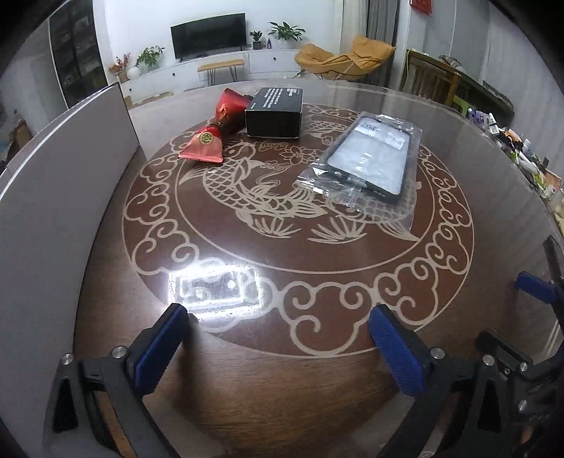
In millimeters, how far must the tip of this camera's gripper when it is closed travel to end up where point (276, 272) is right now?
18

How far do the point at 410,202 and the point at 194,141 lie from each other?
0.21 metres

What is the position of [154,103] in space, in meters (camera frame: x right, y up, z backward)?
(-0.274, 0.316, -0.357)

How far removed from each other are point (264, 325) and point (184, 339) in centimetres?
4.7

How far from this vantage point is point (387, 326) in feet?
0.29

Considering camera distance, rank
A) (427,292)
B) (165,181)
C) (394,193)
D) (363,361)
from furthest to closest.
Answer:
(165,181) > (394,193) > (427,292) > (363,361)

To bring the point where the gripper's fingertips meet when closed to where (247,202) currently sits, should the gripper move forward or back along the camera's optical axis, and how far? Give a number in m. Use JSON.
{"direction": "forward", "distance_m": 0.034}

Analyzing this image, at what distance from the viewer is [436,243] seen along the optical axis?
0.466 ft

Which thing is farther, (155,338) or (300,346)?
(300,346)

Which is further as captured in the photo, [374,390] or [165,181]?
[165,181]

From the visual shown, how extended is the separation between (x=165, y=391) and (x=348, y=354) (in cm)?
10.4

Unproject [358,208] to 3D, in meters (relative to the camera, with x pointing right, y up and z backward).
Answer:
(0.063, 0.027, -0.159)

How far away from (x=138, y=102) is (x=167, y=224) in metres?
3.06

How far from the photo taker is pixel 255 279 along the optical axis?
0.13m

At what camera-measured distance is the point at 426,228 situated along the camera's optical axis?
15.1cm

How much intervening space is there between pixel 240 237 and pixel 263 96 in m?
0.19

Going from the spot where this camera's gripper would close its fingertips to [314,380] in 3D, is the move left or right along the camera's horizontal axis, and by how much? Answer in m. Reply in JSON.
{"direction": "right", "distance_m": 0.020}

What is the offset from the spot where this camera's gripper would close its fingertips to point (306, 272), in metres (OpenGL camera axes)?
(0.018, 0.017, -0.001)

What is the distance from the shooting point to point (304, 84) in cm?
36.9

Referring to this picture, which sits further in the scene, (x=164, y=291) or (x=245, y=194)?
(x=245, y=194)

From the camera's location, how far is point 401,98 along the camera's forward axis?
1.244 ft

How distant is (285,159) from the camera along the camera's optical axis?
197 millimetres

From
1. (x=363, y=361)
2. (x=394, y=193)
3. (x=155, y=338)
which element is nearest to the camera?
(x=155, y=338)

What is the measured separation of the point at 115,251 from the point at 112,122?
0.15 m

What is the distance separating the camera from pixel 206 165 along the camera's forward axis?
19.5cm

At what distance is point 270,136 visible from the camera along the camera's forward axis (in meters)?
0.22

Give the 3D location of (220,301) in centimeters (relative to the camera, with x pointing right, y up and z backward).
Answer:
(-3.3, -3.4, -12.1)
